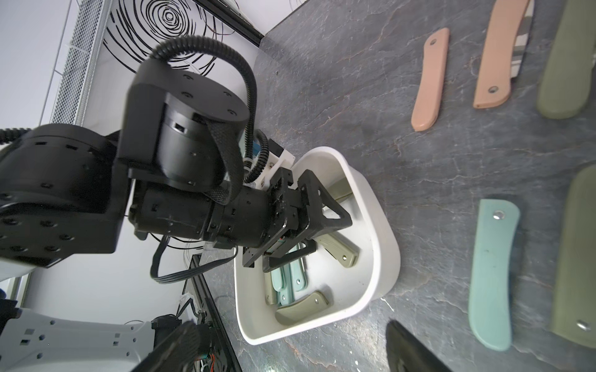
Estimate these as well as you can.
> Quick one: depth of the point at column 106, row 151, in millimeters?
152
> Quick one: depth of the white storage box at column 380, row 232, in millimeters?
177
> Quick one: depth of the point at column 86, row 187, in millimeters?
130
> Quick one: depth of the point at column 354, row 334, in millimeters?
228
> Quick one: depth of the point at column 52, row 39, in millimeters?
450
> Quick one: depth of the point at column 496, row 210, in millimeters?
155
